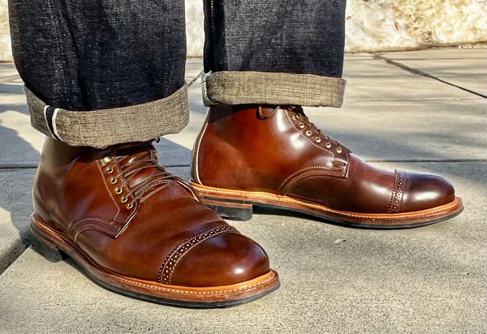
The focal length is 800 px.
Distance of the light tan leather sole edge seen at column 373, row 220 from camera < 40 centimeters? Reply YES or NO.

NO

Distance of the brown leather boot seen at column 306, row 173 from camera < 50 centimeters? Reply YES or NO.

NO

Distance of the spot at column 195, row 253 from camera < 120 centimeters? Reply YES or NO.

YES

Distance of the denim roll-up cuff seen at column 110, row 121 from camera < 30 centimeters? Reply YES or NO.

NO

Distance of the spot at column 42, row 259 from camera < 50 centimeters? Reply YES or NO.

NO

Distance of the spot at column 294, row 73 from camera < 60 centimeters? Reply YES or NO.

NO

